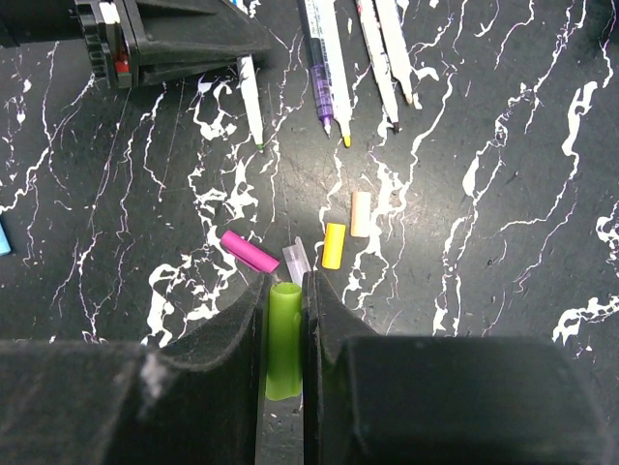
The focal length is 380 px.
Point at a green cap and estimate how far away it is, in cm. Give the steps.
Location: (283, 339)
Edges: (283, 282), (283, 399)
Apparent size = 399 - 282 = 117 px
Actual size: about 3.7 cm
Distance from the camera = focal length * actual size / apparent size = 380 * 3.7 / 117 = 12.0 cm
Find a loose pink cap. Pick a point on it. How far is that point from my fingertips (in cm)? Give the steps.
Where the fingertips would meet: at (289, 279), depth: about 14.9 cm
Loose pink cap: at (249, 251), depth: about 25.6 cm
Forward = object depth - fingertip depth = 25.6 - 14.9 = 10.7 cm
Right of the fingertips: about -3.3 cm
Down from the fingertips: about -0.7 cm
Straight-line distance = sqrt(forward^2 + right^2 + down^2) = sqrt(10.7^2 + (-3.3)^2 + (-0.7)^2) = 11.2 cm
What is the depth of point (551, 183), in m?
0.262
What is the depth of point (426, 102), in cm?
26.0
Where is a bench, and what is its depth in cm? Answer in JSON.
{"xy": [503, 291], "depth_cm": 26.6}
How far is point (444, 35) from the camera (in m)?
0.258
